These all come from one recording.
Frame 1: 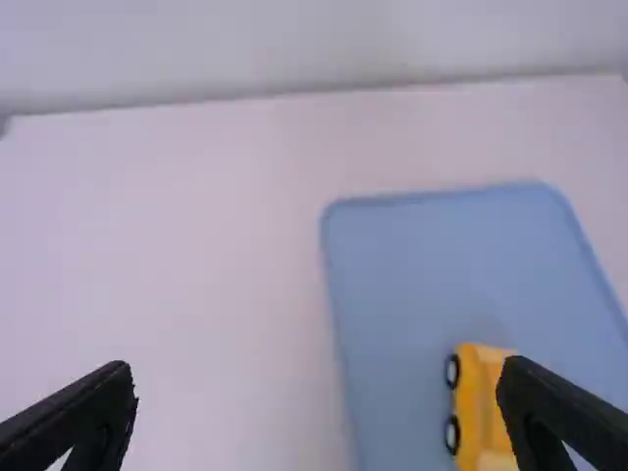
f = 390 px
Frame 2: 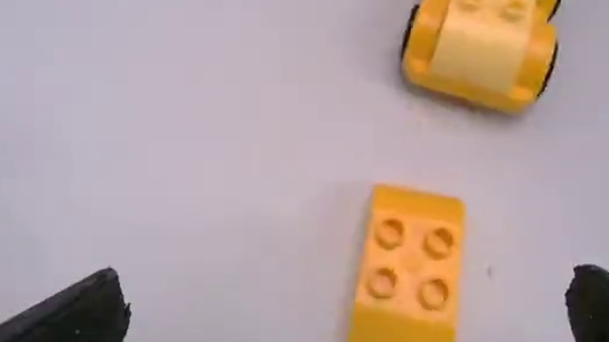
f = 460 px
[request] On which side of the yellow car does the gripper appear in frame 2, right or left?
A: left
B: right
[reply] A: left
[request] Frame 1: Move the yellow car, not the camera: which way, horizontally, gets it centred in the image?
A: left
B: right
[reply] A: left
